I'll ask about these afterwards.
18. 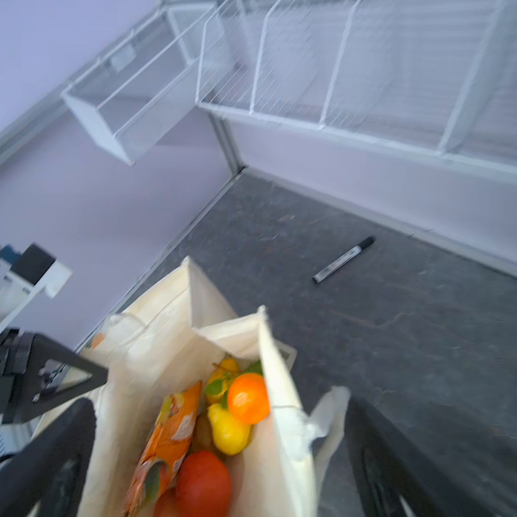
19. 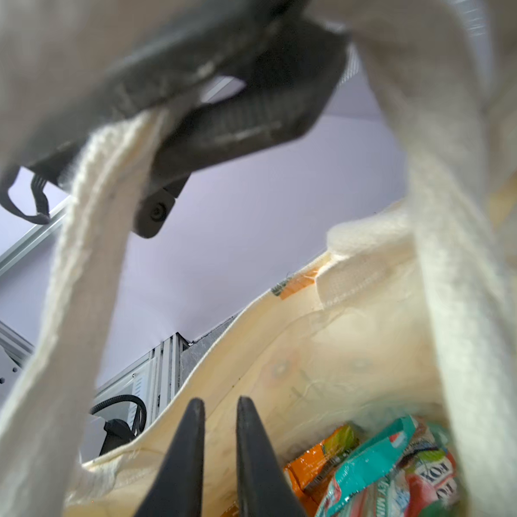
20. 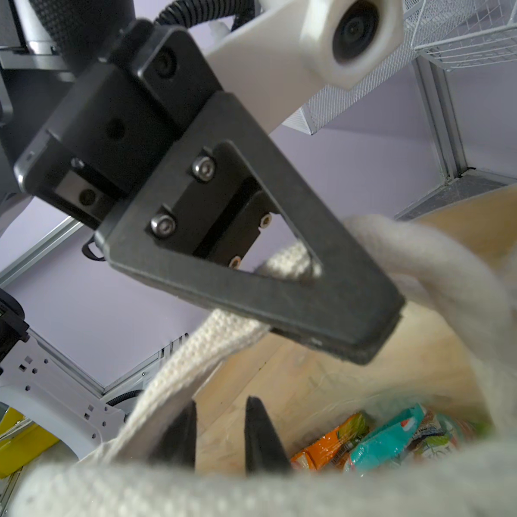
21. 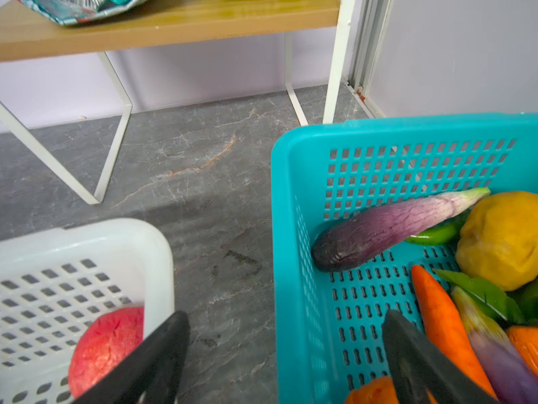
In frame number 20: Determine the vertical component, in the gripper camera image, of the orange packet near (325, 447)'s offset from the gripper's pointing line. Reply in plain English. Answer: In the gripper frame, the vertical correction needed to align with the orange packet near (325, 447) is 0.185 m down.
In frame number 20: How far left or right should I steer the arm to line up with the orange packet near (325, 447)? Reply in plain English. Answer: To line the gripper up with the orange packet near (325, 447), it needs to move 0.100 m to the right.
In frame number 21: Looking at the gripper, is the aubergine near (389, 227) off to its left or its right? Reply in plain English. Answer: Relative to the end effector, the aubergine near (389, 227) falls on the right.
